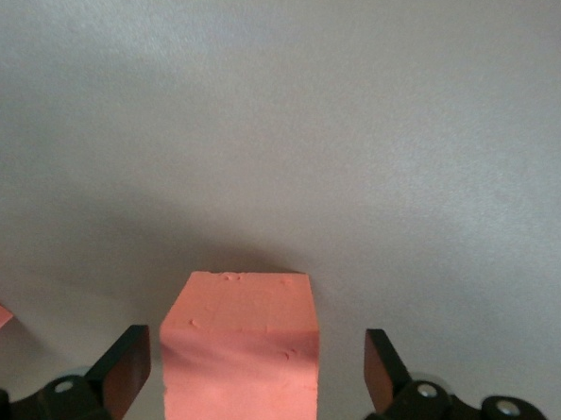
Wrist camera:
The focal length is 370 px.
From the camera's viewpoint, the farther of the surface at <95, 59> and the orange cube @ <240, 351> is the surface at <95, 59>.
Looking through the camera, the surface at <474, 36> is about 17.6 centimetres away.
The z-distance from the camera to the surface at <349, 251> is 19.6 centimetres.
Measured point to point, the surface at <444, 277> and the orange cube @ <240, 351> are 12.3 centimetres apart.
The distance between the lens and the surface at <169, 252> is 19.3 centimetres.
